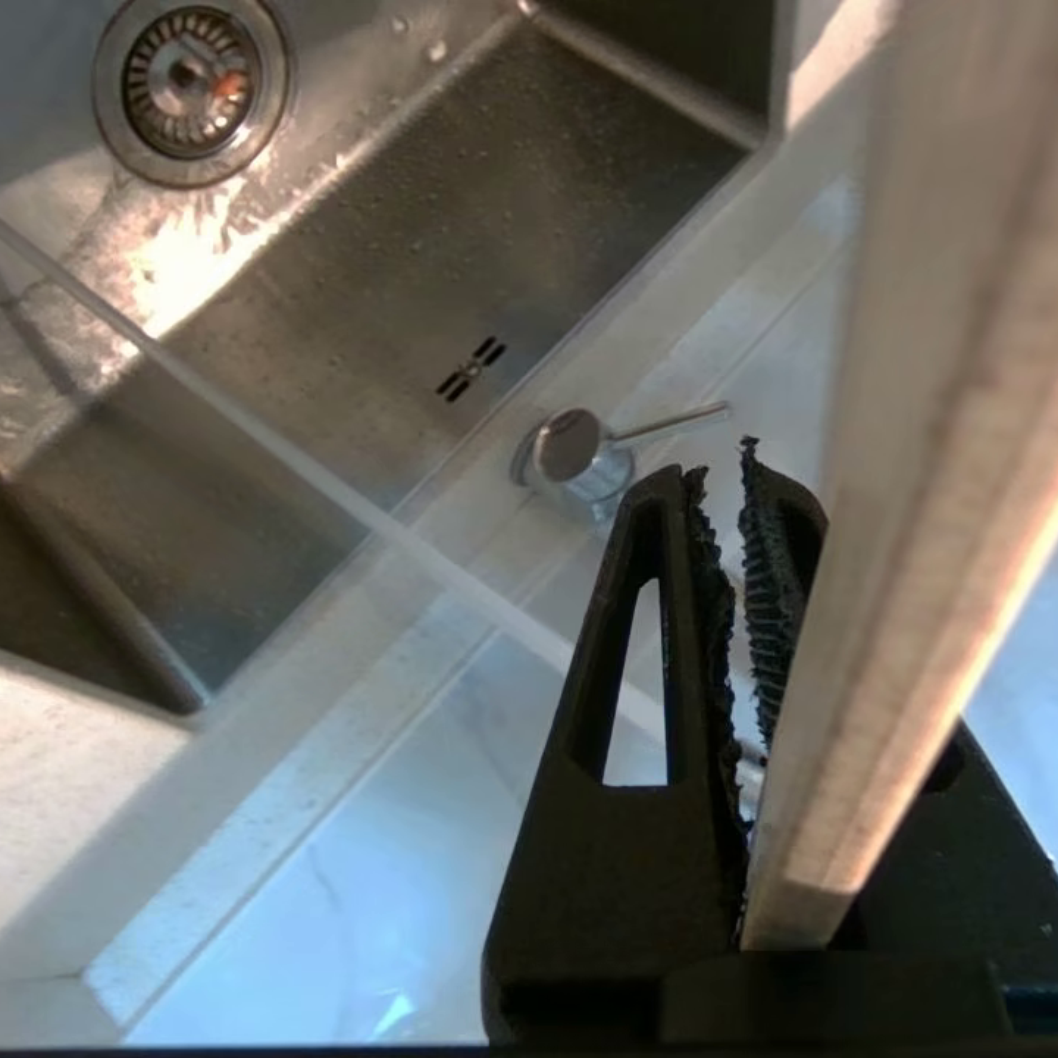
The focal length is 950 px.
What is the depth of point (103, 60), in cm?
46.1
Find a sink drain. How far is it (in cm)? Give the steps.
Position in the image: (190, 56)
Edge pixels: (94, 93), (287, 93)
Span in pixels = 287 - 94 = 193 px
Physical span ≈ 10.8 cm
Depth = focal length * physical span / span in pixels = 950 * 10.8 / 193 = 53.2 cm
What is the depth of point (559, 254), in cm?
60.0
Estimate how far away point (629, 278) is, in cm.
59.0
